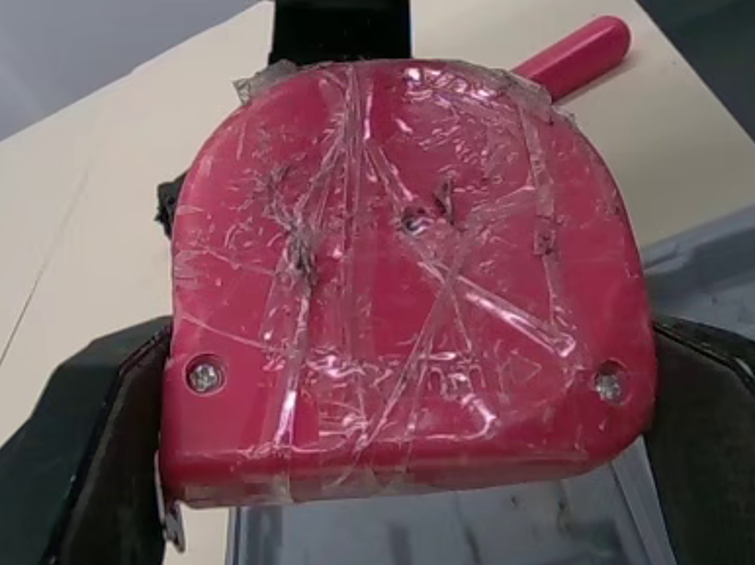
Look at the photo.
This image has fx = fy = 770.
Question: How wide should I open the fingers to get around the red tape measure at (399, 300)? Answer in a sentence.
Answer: From the image, the width of the red tape measure at (399, 300) is estimated at 5.5 centimetres.

